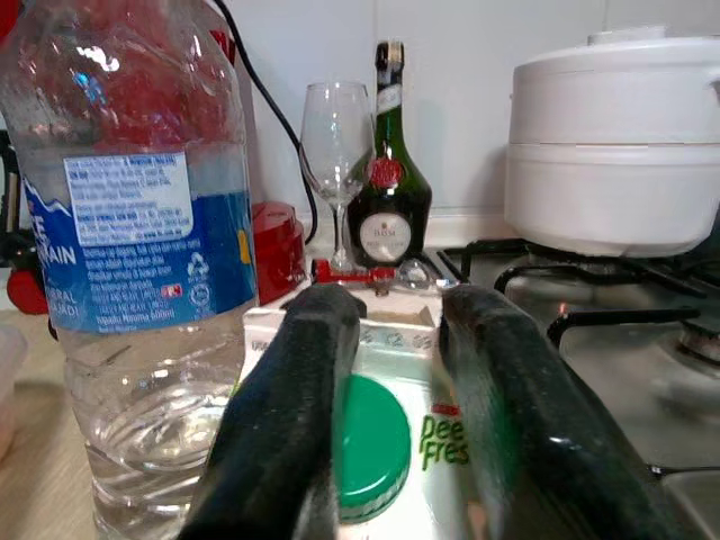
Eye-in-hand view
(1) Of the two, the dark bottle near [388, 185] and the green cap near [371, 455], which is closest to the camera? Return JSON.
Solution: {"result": "green cap"}
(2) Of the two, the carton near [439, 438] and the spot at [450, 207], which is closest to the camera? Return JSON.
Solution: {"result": "carton near [439, 438]"}
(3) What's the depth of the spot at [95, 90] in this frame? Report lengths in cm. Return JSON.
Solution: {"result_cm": 10.8}
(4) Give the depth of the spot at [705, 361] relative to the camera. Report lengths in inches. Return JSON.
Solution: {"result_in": 10.7}
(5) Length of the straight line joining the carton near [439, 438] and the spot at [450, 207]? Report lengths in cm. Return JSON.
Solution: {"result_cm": 50.3}
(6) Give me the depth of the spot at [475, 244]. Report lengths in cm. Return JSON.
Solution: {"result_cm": 48.8}
